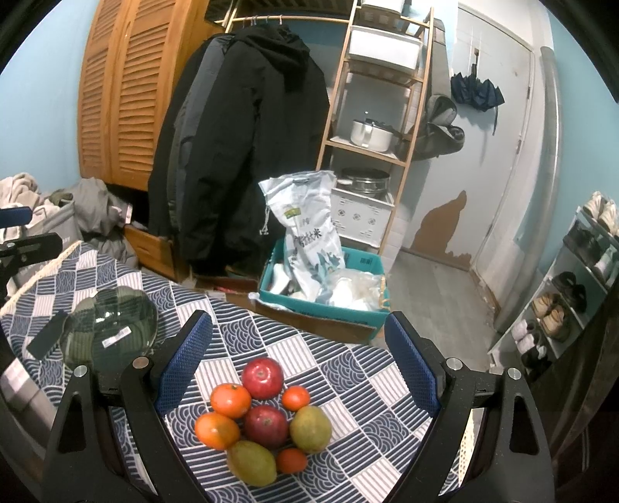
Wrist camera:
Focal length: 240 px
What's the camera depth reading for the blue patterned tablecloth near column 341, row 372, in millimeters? 409 millimetres.
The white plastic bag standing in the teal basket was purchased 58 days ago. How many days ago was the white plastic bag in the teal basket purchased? 58 days ago.
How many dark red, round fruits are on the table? There are two dark red, round fruits on the table.
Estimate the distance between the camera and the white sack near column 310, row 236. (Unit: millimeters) 668 millimetres.
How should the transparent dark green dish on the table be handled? It should be gripped gently but securely by its rim and kept level, as it may be fragile.
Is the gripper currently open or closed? The gripper is open, with a wide gap between its two fingers.
